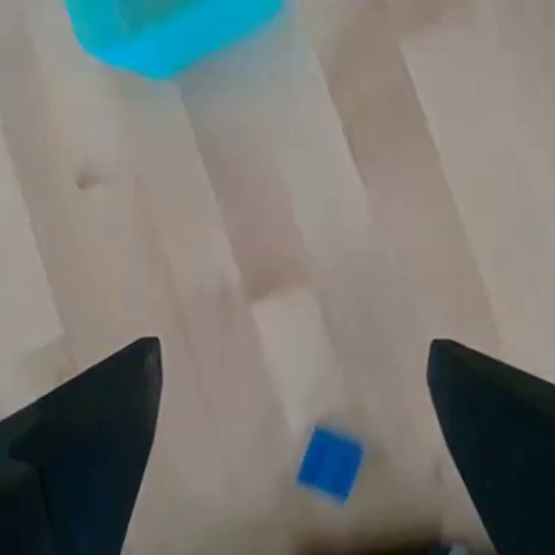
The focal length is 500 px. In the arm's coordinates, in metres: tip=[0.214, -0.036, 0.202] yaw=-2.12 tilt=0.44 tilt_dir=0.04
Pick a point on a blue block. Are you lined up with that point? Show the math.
Blue block: pixel (333, 454)
Going straight down, the gripper lands at: (343, 307)
Error right in the image ≈ -0.005 m
Error up in the image ≈ -0.091 m
Image right, in the arm's axes = (cos(yaw), sin(yaw)) = (cos(-2.12), sin(-2.12)) = (-0.522, -0.853)
Image up, in the arm's axes = (-sin(yaw), cos(yaw)) = (0.853, -0.522)
Move = error right × image right + error up × image up = -0.005 × (-0.522, -0.853) + (-0.091) × (0.853, -0.522) = (-0.075, 0.052) m
Goal = tip + move = (0.214, -0.036) + (-0.075, 0.052) = (0.139, 0.016) m
Distance to move = √((-0.075)² + 0.052²) = 0.091 m
Lined up (within 0.02 m)? 0.091 ≥ 0.02, so no
